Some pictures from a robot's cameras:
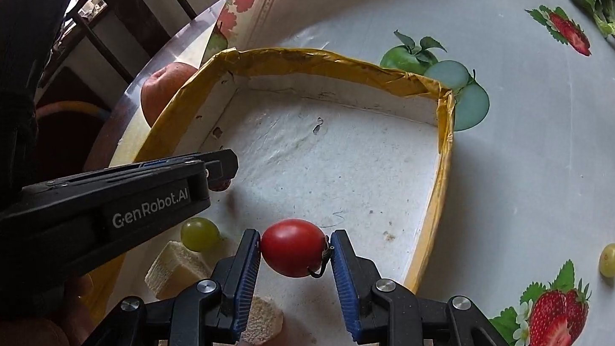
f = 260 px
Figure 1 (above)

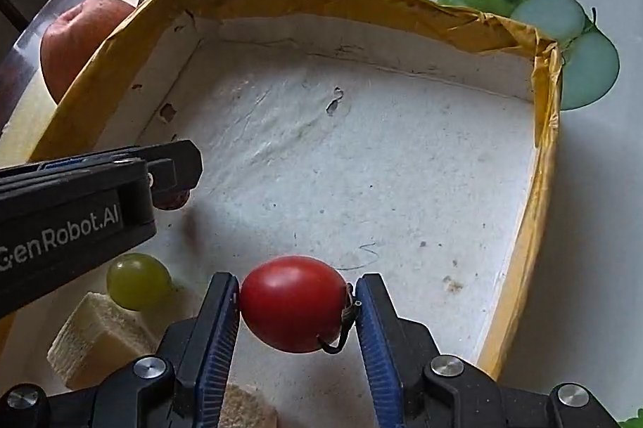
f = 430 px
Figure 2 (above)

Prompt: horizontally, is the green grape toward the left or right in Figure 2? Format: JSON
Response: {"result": "left"}

